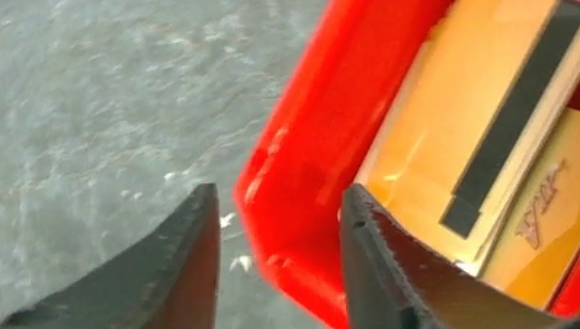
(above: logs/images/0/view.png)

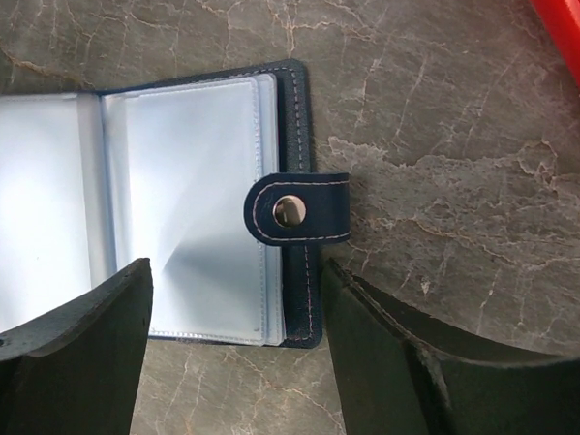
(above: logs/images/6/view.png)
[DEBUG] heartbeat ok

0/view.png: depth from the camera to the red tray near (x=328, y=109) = 23.4 centimetres
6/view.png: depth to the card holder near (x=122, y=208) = 15.7 centimetres
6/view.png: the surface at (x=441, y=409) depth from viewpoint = 6.4 centimetres
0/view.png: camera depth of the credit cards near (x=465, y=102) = 24.7 centimetres
